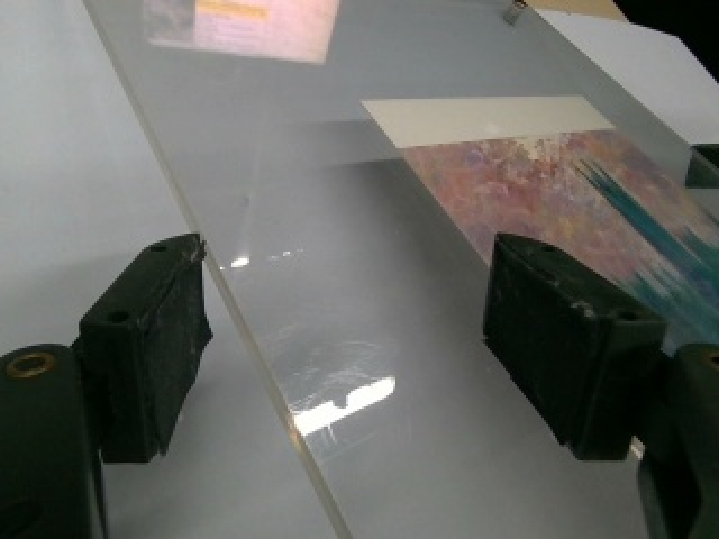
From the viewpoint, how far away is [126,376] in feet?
0.216

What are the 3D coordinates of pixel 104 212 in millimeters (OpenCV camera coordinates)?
(-67, -15, 123)

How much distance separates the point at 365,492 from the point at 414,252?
7.8 centimetres

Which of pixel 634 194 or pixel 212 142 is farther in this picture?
pixel 634 194

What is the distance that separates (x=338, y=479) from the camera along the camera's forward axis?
117mm

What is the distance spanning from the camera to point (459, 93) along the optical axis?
23.0cm

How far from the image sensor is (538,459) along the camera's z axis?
136 millimetres

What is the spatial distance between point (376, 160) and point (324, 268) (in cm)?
6.0

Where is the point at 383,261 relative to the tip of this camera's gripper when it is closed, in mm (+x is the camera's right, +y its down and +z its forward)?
(12, 2, 45)

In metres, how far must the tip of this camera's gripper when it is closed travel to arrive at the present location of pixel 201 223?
0.049

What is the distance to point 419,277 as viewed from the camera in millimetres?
157

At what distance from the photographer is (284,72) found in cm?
18.0

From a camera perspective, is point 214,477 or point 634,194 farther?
point 634,194

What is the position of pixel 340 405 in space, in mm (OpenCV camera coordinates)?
(-5, 32, 116)

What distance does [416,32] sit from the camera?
0.239 metres

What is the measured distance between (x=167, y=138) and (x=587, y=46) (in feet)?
0.993

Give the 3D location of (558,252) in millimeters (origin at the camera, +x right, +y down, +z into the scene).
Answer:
(36, -3, 93)

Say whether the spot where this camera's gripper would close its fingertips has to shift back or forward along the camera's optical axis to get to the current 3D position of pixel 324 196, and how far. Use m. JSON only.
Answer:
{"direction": "forward", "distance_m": 0.054}

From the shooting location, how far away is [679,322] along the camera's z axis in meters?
0.140

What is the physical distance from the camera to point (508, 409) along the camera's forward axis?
0.462ft

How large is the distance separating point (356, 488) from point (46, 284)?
87mm

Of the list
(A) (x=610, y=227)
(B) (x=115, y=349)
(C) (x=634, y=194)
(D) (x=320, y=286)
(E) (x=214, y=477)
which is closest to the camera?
(B) (x=115, y=349)

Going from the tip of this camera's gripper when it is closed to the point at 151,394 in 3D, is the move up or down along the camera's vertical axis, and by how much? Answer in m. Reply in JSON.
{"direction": "down", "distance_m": 0.023}

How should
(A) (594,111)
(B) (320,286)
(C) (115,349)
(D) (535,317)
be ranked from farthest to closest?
1. (A) (594,111)
2. (B) (320,286)
3. (D) (535,317)
4. (C) (115,349)

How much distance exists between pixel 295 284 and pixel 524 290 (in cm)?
6.5

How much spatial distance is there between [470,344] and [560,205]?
5.2 centimetres

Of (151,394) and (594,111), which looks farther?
(594,111)
